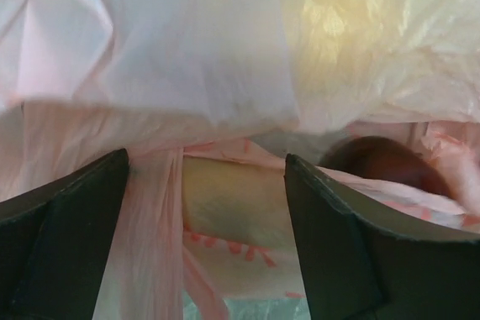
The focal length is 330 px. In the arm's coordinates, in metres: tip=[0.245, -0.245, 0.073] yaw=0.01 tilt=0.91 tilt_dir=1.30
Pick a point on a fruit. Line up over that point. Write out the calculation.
Fruit: at (228, 203)
Spot straight below the gripper: (200, 157)
Offset right in the picture ≈ 0.012 m
Offset up in the picture ≈ -0.022 m
Picture right, in the arm's axes = (cos(yaw), sin(yaw)) = (cos(0.01), sin(0.01)) = (1.000, 0.010)
Picture up, in the arm's axes = (-sin(yaw), cos(yaw)) = (-0.010, 1.000)
Move = offset right * picture right + offset up * picture up = 0.012 * (1.000, 0.010) + (-0.022) * (-0.010, 1.000) = (0.012, -0.022) m
Target = tip + move = (0.245, -0.245) + (0.012, -0.022) = (0.257, -0.267) m
Length of the move = sqrt(0.012^2 + (-0.022)^2) = 0.025 m
Lined up before the move (within 0.02 m)? 0.025 >= 0.02, so no
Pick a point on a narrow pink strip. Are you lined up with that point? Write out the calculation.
Narrow pink strip: at (161, 211)
Spot straight below the gripper: (200, 157)
Offset right in the picture ≈ -0.019 m
Offset up in the picture ≈ -0.023 m
Picture right, in the arm's axes = (cos(yaw), sin(yaw)) = (cos(0.01), sin(0.01)) = (1.000, 0.010)
Picture up, in the arm's axes = (-sin(yaw), cos(yaw)) = (-0.010, 1.000)
Move = offset right * picture right + offset up * picture up = -0.019 * (1.000, 0.010) + (-0.023) * (-0.010, 1.000) = (-0.019, -0.023) m
Target = tip + move = (0.245, -0.245) + (-0.019, -0.023) = (0.226, -0.268) m
Length of the move = sqrt((-0.019)^2 + (-0.023)^2) = 0.030 m
Lined up (within 0.02 m)? 0.030 >= 0.02, so no
